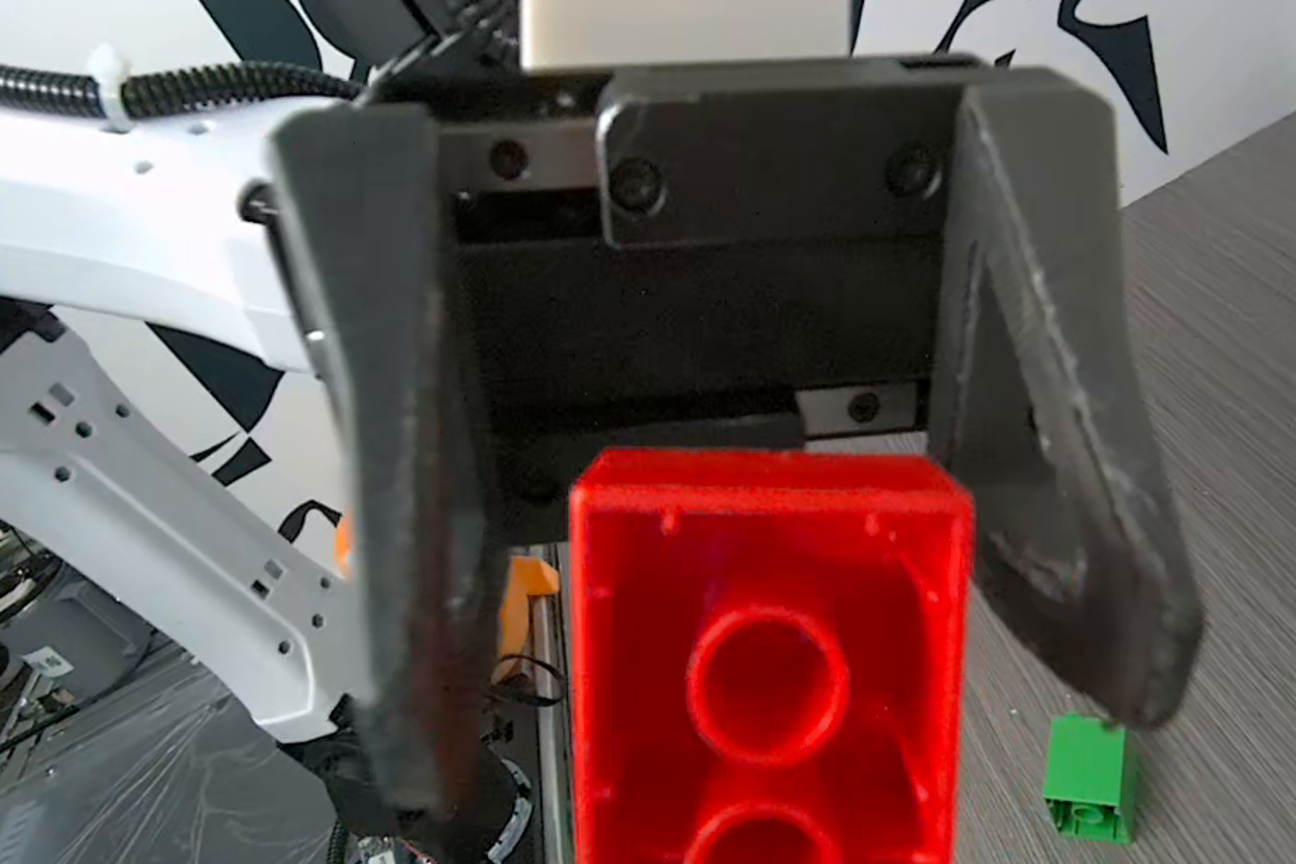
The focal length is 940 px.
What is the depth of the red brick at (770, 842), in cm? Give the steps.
Actual span ≈ 3.2 cm
Opposite edges: (577, 839), (952, 846)
Apparent span = √((952 - 577)² + (846 - 839)²) = 375 px
Depth = focal length × actual span / apparent span = 940 × 3.2 / 375 = 8.0 cm
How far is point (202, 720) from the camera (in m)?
0.782
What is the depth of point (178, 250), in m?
0.264
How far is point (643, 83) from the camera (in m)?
0.134
